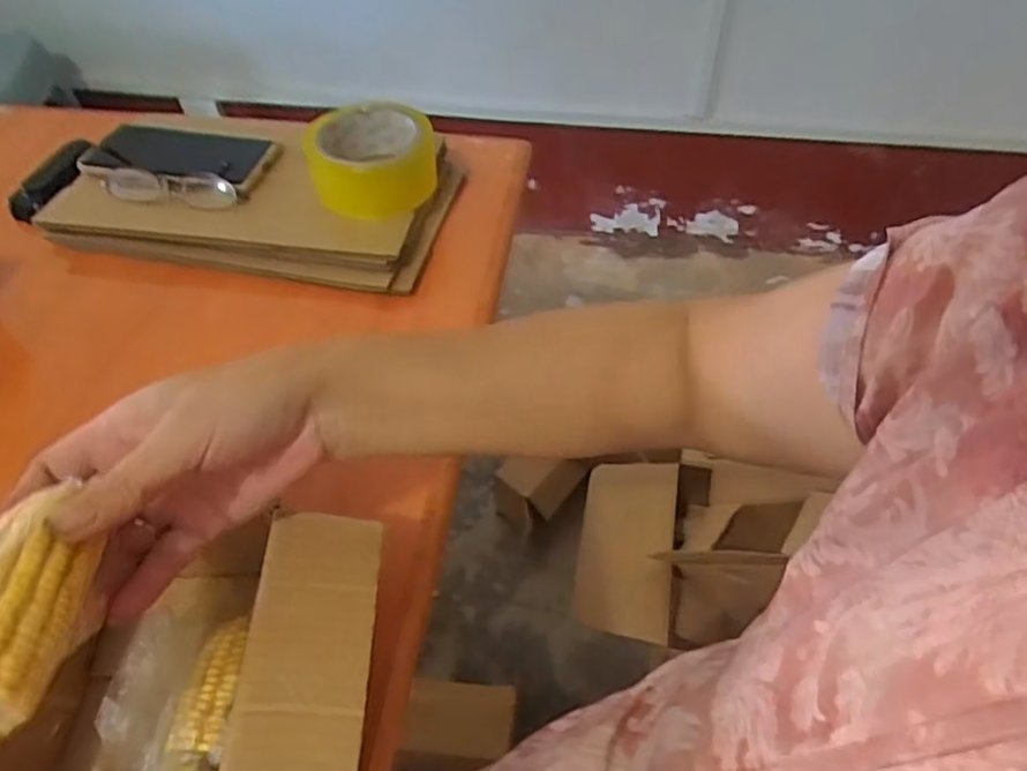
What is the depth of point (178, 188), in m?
0.618
